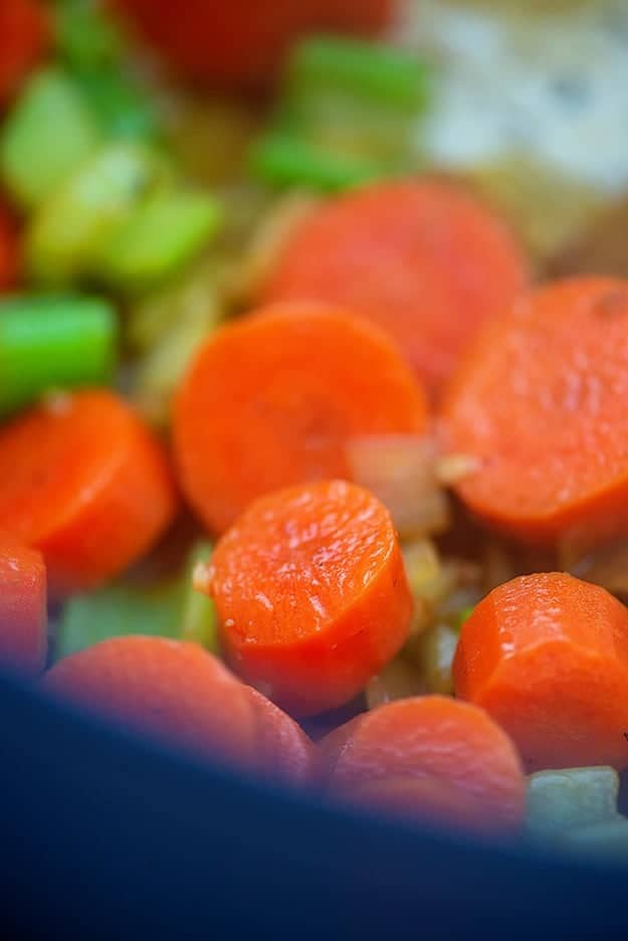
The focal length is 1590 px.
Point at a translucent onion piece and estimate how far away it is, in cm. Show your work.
Pixel: (402, 481)
Endpoints: (365, 436), (443, 531)
Apparent span = √((443 - 365)² + (531 - 436)²) = 123 px
Actual span ≈ 1.3 cm
Depth = focal length · actual span / apparent span = 1590 · 1.3 / 123 = 16.8 cm
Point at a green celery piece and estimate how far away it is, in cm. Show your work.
Pixel: (90, 211)
Endpoints: (31, 274), (148, 148)
Apparent span = √((148 - 31)² + (274 - 148)²) = 172 px
Actual span ≈ 2.2 cm
Depth = focal length · actual span / apparent span = 1590 · 2.2 / 172 = 20.3 cm
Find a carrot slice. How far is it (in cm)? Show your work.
Pixel: (183, 702)
Endpoints: (66, 657), (314, 752)
Apparent span = √((314 - 66)² + (752 - 657)²) = 266 px
Actual span ≈ 2.1 cm
Depth = focal length · actual span / apparent span = 1590 · 2.1 / 266 = 12.6 cm
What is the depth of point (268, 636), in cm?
14.2
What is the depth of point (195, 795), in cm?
11.4
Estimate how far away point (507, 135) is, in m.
0.229
